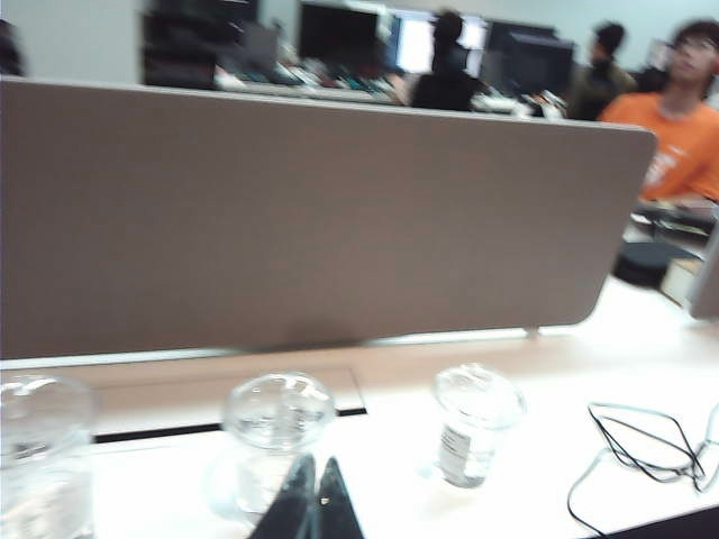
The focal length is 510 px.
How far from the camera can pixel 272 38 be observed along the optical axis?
3326 mm

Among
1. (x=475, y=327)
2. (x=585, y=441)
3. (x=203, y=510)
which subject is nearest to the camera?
(x=203, y=510)

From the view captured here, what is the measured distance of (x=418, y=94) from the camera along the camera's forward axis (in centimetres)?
278.5

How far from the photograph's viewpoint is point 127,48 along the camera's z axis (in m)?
3.968

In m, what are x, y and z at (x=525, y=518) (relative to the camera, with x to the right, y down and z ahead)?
(0.157, 0.249, 0.515)

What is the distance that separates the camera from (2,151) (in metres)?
0.494

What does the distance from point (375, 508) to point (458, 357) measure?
0.304 m

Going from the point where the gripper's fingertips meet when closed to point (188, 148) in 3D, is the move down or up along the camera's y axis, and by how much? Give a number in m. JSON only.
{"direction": "up", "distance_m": 0.166}

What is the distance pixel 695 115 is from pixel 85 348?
166.8 centimetres

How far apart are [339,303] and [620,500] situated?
0.396 m

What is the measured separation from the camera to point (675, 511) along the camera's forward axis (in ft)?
1.778

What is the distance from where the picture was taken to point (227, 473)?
524 millimetres

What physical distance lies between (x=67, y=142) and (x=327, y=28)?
3676 mm

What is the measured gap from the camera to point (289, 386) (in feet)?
1.540

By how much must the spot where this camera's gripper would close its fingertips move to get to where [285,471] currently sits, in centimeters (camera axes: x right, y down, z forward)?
(-6.0, 12.9, 33.1)

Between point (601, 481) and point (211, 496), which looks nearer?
point (211, 496)

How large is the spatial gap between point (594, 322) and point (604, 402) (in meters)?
0.238

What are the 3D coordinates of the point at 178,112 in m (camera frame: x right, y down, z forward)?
(-0.193, -0.160, 0.517)

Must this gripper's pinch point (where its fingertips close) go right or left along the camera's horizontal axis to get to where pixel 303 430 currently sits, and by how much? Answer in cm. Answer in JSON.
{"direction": "left", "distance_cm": 4.5}

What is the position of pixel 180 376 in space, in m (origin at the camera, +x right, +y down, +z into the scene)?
(-0.240, 0.135, 0.651)

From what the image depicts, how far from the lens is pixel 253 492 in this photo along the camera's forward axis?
1.500 feet

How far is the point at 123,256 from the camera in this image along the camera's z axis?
580 mm

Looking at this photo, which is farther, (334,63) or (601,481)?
(334,63)

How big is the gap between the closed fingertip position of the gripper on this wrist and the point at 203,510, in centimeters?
45.4

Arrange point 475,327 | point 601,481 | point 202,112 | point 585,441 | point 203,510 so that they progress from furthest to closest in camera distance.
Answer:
1. point 475,327
2. point 585,441
3. point 601,481
4. point 202,112
5. point 203,510

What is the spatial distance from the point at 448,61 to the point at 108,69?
282.9 centimetres

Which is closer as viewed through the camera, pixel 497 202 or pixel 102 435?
pixel 102 435
